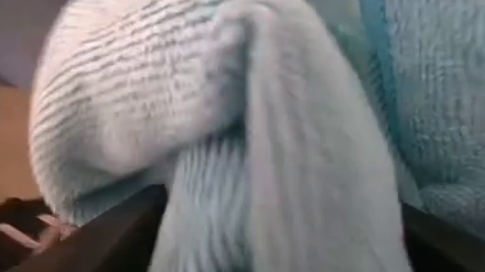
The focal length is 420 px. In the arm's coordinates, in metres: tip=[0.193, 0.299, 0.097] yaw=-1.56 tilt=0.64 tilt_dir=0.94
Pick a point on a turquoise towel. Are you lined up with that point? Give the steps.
Turquoise towel: pixel (237, 153)
Where the gripper would land if it went straight down: (267, 200)
Error right in the image ≈ 0.009 m (as if seen from straight overhead; perspective puts the point's pixel left of the landing spot)
Error up in the image ≈ 0.014 m
Image right, in the arm's axes = (cos(yaw), sin(yaw)) = (cos(-1.56), sin(-1.56)) = (0.011, -1.000)
Image up, in the arm's axes = (-sin(yaw), cos(yaw)) = (1.000, 0.011)
Move = error right × image right + error up × image up = 0.009 × (0.011, -1.000) + 0.014 × (1.000, 0.011) = (0.014, -0.009) m
Target = tip + move = (0.193, 0.299) + (0.014, -0.009) = (0.207, 0.290) m
Distance to move = √(0.014² + (-0.009)²) = 0.017 m
Lined up (within 0.02 m)? 0.017 < 0.02, so yes
